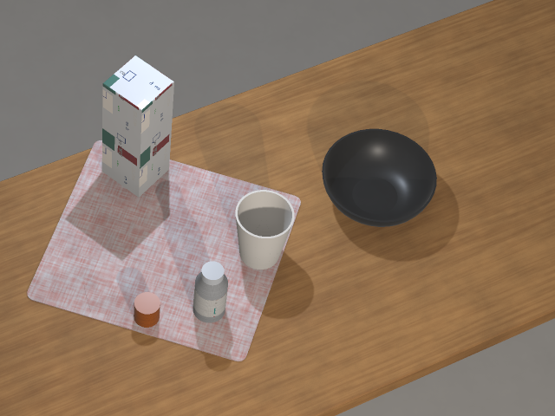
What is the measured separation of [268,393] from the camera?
2417 millimetres

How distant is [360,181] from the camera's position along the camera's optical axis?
262.9cm

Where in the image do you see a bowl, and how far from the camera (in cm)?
(379, 177), 263.6 cm

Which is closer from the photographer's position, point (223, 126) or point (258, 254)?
point (258, 254)

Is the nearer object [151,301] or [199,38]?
[151,301]

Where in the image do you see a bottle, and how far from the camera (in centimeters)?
(210, 293), 241.4 centimeters

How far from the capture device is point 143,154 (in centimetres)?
250.6

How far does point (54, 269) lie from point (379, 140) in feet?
1.673

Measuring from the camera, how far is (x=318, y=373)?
244.2cm

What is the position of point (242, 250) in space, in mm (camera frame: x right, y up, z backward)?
(-49, -58, -2505)

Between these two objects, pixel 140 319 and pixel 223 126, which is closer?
pixel 140 319

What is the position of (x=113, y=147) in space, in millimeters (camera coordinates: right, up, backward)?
(-231, 85, -2535)

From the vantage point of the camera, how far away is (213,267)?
240.8 centimetres

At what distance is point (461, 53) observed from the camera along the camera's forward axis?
9.160 ft

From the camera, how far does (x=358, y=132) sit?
2.616 meters

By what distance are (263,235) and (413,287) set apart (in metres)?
0.224

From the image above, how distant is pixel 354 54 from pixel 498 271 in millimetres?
435

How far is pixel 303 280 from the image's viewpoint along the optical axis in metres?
2.526

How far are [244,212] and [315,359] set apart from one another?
0.742ft
